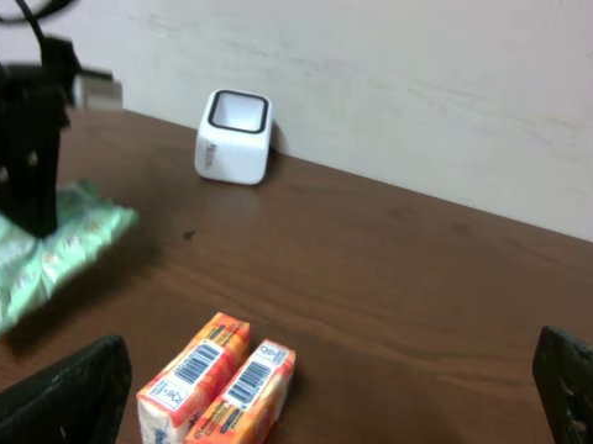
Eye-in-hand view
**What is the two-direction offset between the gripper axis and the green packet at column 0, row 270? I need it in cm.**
left: 20.4; down: 6.1

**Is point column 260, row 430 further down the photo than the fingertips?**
yes

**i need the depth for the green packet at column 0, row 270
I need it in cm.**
24.8

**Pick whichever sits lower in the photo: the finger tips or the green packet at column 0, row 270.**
the finger tips

